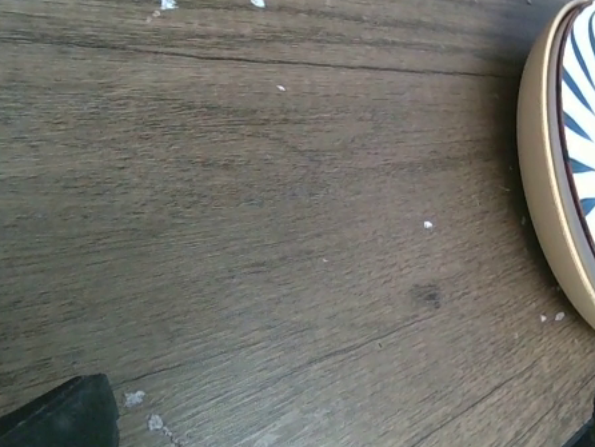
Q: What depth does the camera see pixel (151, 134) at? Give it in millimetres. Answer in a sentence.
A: Pixel (151, 134) appears at a camera distance of 146 millimetres.
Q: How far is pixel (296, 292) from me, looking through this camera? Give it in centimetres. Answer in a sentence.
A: Pixel (296, 292) sits 16.3 centimetres from the camera.
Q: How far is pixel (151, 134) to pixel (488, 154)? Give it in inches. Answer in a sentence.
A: The vector from pixel (151, 134) to pixel (488, 154) has a length of 6.2 inches.
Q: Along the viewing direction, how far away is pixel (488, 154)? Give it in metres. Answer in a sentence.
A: The z-distance from the camera to pixel (488, 154) is 0.236 metres.
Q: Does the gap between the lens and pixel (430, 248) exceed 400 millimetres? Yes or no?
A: no
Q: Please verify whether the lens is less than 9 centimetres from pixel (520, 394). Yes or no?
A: no
